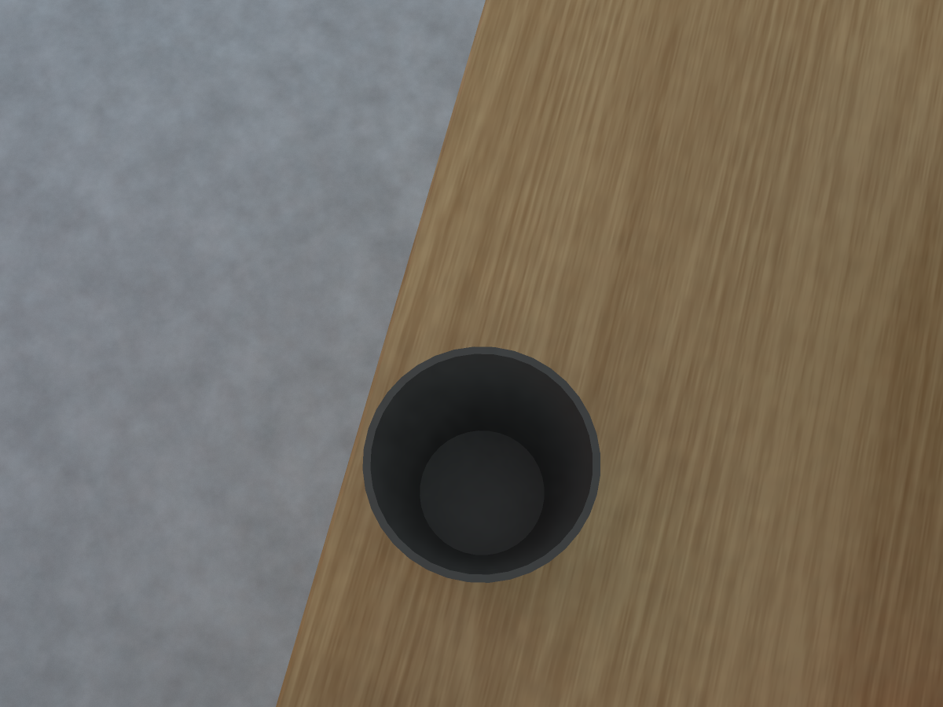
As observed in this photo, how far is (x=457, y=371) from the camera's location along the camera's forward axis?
436 millimetres

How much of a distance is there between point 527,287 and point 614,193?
6.7 centimetres

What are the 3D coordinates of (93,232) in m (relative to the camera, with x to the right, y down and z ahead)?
(-0.476, -0.152, 1.346)

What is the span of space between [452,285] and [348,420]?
77.2 centimetres

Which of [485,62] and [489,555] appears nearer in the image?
[489,555]

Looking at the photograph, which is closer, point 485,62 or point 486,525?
point 486,525

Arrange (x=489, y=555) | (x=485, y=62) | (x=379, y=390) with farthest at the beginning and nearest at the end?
1. (x=485, y=62)
2. (x=379, y=390)
3. (x=489, y=555)

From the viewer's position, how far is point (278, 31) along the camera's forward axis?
141.5 centimetres

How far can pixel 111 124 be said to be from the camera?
138.4cm

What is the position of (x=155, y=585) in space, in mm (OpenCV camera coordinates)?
(-364, 268, 1234)

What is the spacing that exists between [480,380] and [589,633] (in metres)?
0.132

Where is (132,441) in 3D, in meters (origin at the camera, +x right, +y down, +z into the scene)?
(-0.405, 0.105, 1.277)

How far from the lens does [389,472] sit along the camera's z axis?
0.441 metres

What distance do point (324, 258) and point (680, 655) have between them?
930mm

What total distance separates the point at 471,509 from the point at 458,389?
0.236 ft

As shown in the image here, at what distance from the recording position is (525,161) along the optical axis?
54.6 cm

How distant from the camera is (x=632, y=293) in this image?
527 mm

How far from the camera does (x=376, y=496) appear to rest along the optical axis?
16.12 inches

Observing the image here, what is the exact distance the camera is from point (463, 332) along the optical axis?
52.3cm

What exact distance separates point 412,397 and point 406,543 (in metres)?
0.062

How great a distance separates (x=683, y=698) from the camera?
1.569ft

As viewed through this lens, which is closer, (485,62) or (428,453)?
(428,453)

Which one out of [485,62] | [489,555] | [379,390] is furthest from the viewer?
[485,62]
